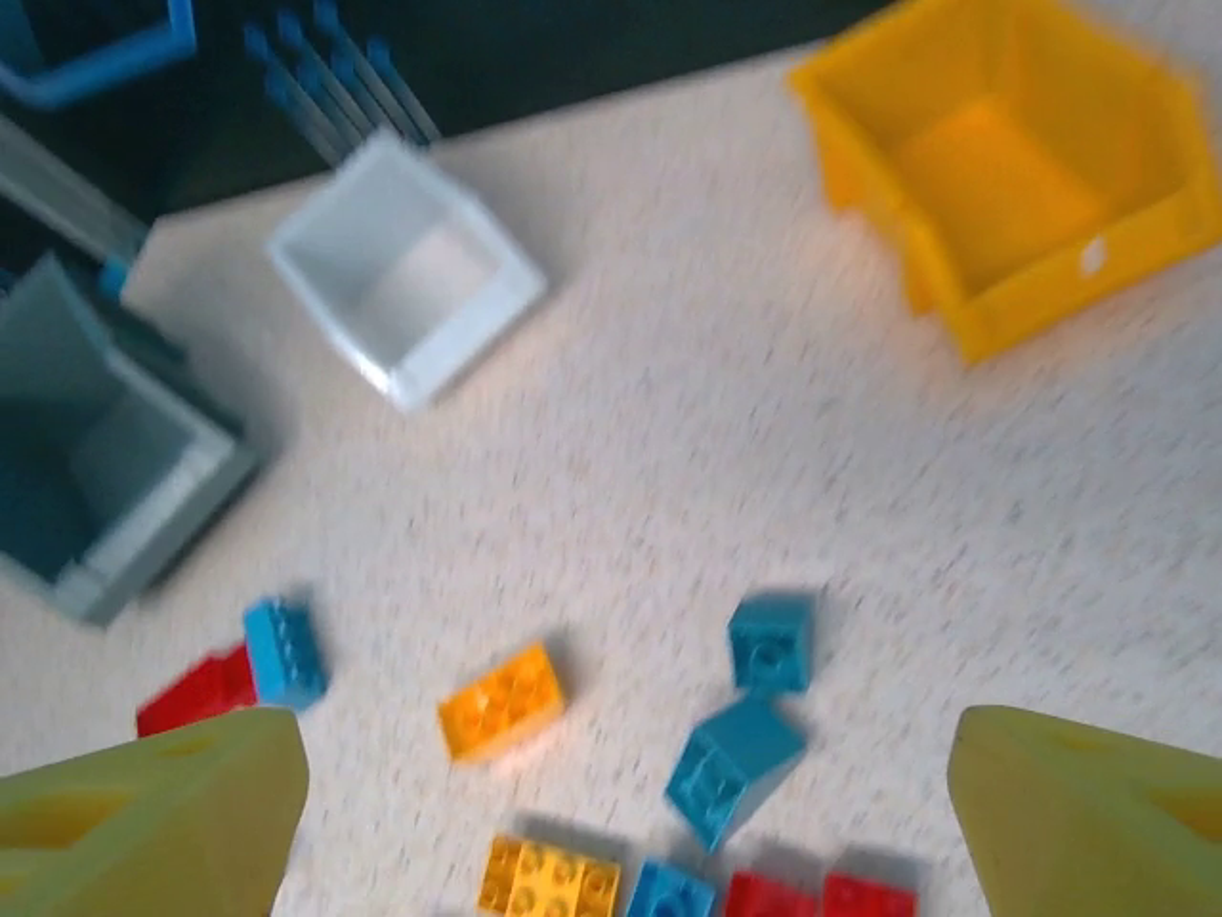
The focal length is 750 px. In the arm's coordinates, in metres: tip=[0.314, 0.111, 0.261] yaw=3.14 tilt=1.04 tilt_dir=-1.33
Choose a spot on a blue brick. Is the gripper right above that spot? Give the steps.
Blue brick: pixel (739, 753)
Spot straight below the gripper: (867, 850)
Error right in the picture ≈ -0.039 m
Error up in the picture ≈ 0.034 m
Picture right, in the arm's axes = (cos(yaw), sin(yaw)) = (cos(3.14), sin(3.14)) = (-1.000, 0.002)
Picture up, in the arm's axes = (-sin(yaw), cos(yaw)) = (-0.002, -1.000)
Move = error right · picture right + error up · picture up = -0.039 · (-1.000, 0.002) + 0.034 · (-0.002, -1.000) = (0.039, -0.034) m
Target = tip + move = (0.314, 0.111) + (0.039, -0.034) = (0.353, 0.077) m
Length of the move = √(0.039² + (-0.034)²) = 0.052 m
Lined up (within 0.02 m)? 0.052 ≥ 0.02, so no
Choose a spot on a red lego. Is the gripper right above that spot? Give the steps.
Red lego: pixel (218, 686)
Spot straight below the gripper: (867, 850)
Error right in the picture ≈ -0.347 m
Error up in the picture ≈ 0.092 m
Picture right, in the arm's axes = (cos(yaw), sin(yaw)) = (cos(3.14), sin(3.14)) = (-1.000, 0.002)
Picture up, in the arm's axes = (-sin(yaw), cos(yaw)) = (-0.002, -1.000)
Move = error right · picture right + error up · picture up = -0.347 · (-1.000, 0.002) + 0.092 · (-0.002, -1.000) = (0.347, -0.093) m
Target = tip + move = (0.314, 0.111) + (0.347, -0.093) = (0.661, 0.018) m
Length of the move = √(0.347² + (-0.093)²) = 0.359 m
Lined up (within 0.02 m)? 0.359 ≥ 0.02, so no
